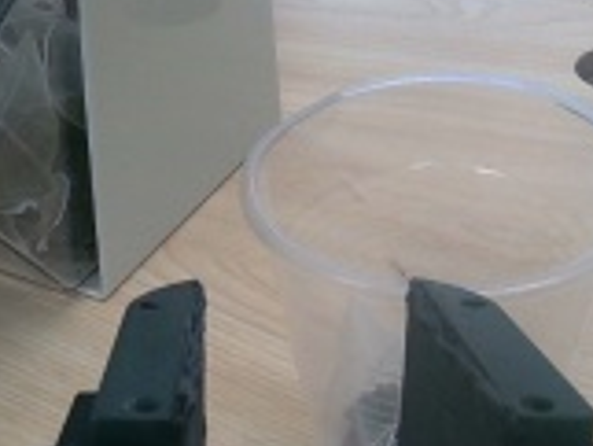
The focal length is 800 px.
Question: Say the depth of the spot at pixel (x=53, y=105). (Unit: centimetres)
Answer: It's roughly 23.9 cm from the lens.

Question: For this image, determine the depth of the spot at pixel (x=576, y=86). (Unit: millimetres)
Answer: Roughly 357 mm from the viewpoint.

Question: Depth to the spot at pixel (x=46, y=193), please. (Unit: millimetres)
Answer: 243 mm or so.

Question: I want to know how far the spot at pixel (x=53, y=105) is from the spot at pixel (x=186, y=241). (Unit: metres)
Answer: I'd say 0.074 m.

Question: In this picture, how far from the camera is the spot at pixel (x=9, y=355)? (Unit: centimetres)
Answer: I'd say 24.8 cm.

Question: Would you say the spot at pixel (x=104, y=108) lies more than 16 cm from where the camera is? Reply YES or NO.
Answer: YES

